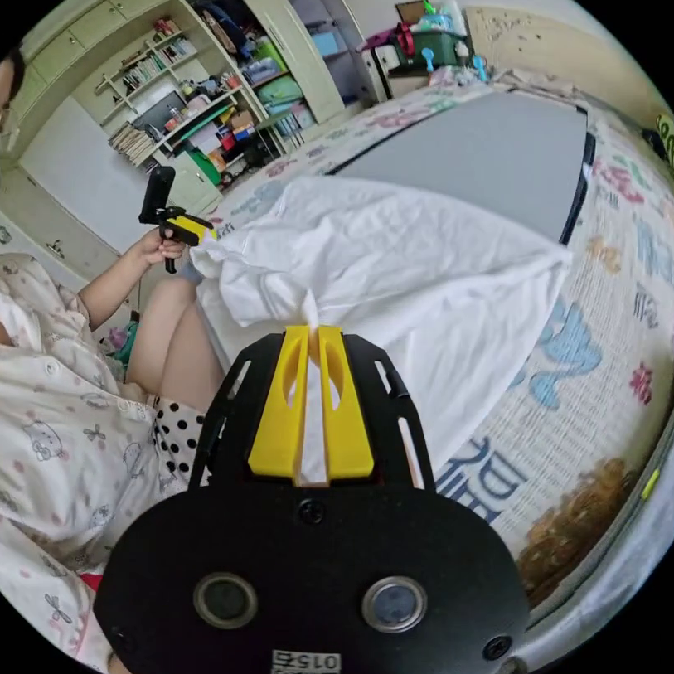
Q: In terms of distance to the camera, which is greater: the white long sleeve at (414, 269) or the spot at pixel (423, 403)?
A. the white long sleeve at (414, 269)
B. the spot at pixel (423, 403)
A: A
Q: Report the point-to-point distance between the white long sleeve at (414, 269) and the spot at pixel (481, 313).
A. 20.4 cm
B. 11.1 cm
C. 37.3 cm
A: B
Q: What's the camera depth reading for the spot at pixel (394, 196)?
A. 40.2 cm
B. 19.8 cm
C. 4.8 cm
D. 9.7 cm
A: A
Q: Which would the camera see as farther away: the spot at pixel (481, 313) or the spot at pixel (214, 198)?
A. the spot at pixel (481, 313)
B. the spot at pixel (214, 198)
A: B
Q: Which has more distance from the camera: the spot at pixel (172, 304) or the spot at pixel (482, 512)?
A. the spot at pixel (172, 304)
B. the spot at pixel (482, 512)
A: A
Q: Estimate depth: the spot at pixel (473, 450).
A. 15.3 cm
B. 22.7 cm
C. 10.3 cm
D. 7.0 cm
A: B
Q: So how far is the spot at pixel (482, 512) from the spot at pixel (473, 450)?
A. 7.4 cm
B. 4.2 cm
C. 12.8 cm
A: A
